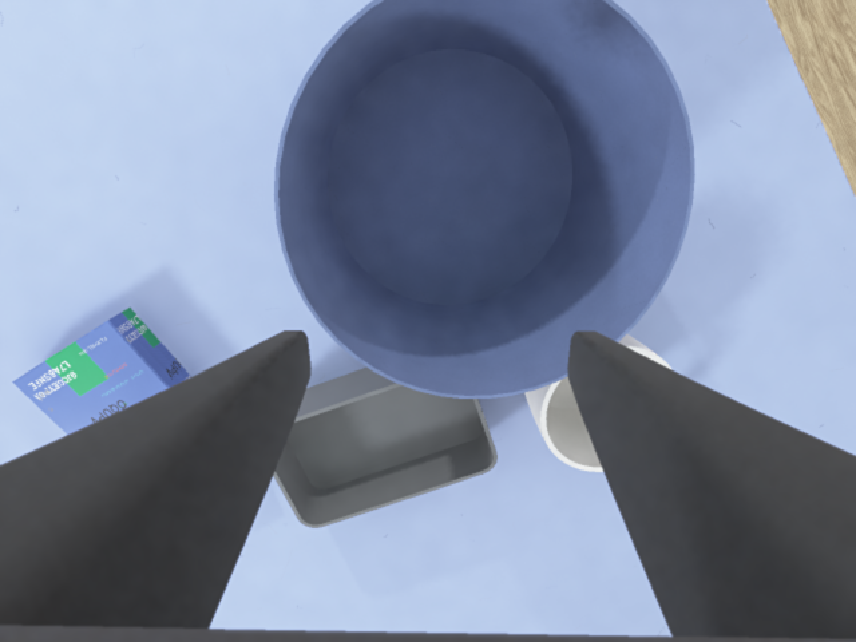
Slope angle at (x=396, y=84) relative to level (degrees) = 0
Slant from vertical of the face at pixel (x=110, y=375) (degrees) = 90
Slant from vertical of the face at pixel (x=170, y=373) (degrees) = 0
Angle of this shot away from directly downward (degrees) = 20
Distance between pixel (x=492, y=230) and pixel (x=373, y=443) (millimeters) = 150
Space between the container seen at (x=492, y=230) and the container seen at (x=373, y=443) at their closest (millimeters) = 23
